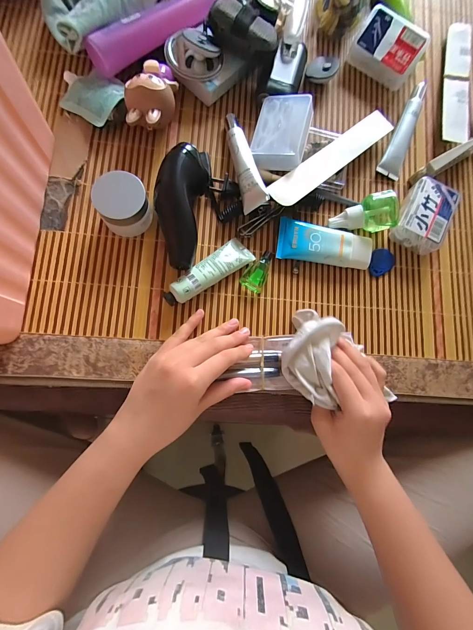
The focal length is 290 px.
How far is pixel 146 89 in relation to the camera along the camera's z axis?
12.14 inches

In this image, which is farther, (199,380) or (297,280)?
(297,280)

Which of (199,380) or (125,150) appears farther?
(125,150)

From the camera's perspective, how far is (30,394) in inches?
11.71

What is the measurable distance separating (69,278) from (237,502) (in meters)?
0.389

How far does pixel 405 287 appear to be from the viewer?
36.8 centimetres

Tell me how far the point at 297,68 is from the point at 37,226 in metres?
0.369

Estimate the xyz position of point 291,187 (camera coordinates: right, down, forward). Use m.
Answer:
(0.063, -0.147, 0.336)

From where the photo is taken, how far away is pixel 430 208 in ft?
1.145

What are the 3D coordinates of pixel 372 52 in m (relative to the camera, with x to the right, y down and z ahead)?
(0.175, -0.337, 0.375)

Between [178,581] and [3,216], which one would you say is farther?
[3,216]

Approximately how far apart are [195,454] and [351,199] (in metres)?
0.808

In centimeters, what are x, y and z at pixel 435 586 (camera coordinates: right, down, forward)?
(19.0, 26.0, 28.0)

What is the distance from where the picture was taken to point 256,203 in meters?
0.322

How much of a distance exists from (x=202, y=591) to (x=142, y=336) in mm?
227

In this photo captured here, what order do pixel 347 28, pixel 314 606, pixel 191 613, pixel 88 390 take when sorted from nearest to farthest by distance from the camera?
1. pixel 191 613
2. pixel 314 606
3. pixel 88 390
4. pixel 347 28

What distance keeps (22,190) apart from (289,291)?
0.300 meters

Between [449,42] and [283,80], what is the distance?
10.19 inches

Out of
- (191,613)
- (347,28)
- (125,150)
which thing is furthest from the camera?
(347,28)

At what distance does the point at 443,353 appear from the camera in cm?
35.6

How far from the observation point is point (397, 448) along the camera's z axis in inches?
15.87

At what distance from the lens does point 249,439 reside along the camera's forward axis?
0.723 metres

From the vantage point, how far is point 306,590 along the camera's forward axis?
0.258m
